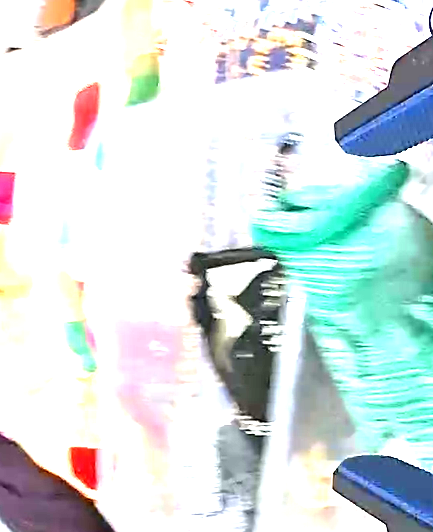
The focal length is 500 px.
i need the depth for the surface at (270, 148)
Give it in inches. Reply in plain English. Estimated at 10.9 inches.
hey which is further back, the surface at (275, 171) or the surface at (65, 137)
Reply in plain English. The surface at (65, 137), by depth.
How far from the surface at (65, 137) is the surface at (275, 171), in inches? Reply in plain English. My estimate is 17.9 inches.
